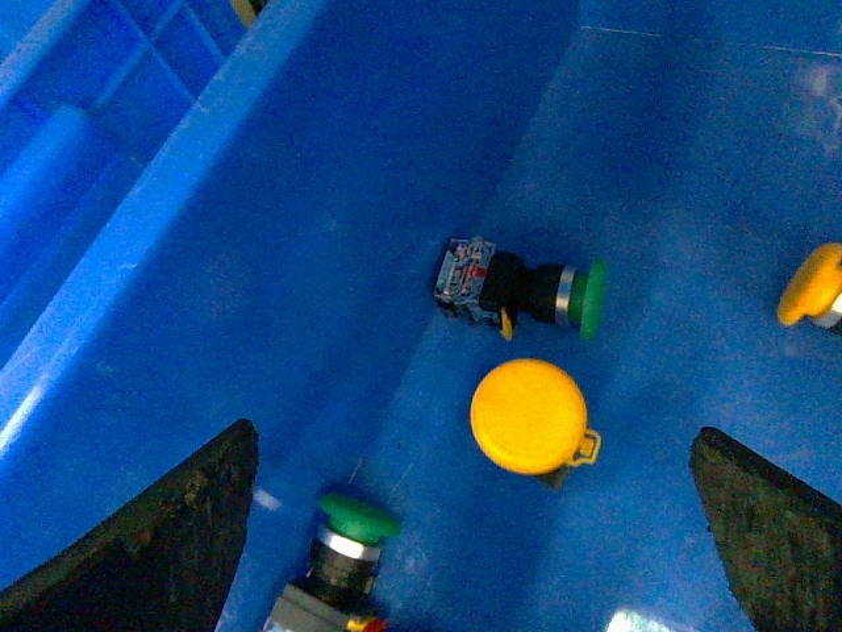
If the gripper must move toward the green-capped button @ (528, 285), should it shift left or right in the camera image?
Answer: right
If a horizontal line swept down the image from its top edge, which would it touch first, the round yellow-capped push-button @ (530, 415) or the green-capped button @ (528, 285)?
Answer: the green-capped button
